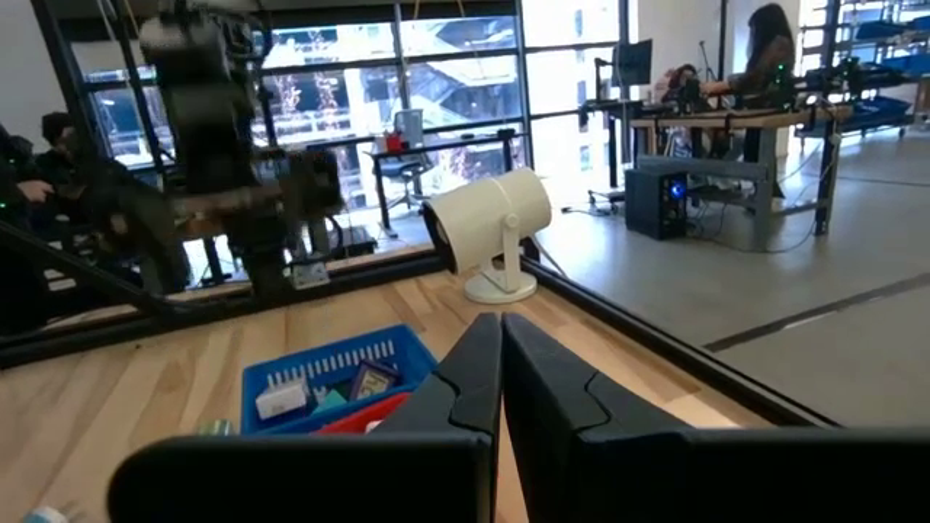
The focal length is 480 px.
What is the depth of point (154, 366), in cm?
56.5
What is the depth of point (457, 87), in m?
4.382
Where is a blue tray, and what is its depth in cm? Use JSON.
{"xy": [327, 363], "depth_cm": 44.3}
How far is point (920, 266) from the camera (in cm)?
248.5
